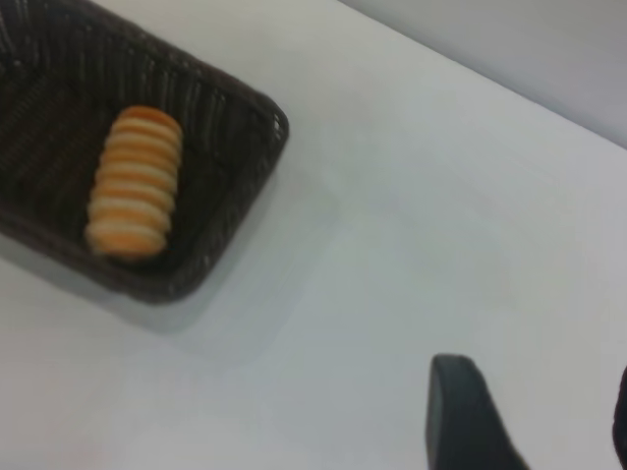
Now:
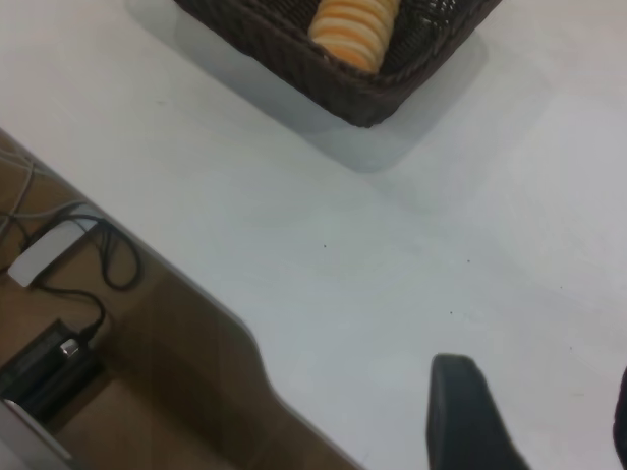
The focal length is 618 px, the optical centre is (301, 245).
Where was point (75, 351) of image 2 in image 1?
out of view
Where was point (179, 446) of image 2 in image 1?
out of view
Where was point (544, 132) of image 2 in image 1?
[334, 261]
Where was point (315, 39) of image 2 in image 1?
[93, 225]
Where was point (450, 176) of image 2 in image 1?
[252, 325]
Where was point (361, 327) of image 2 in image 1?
out of view
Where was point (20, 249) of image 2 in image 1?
out of view
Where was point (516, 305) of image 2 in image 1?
[322, 450]
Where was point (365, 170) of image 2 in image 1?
[170, 335]
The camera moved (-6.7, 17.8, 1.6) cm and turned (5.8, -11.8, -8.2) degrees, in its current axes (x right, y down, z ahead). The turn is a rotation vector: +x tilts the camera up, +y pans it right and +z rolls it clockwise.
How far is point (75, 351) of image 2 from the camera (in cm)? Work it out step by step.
In image 1: out of view, so can't triangulate
Depth ≈ 117.6 cm
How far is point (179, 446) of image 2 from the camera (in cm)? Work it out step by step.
In image 1: out of view, so can't triangulate
Depth ≈ 117.6 cm
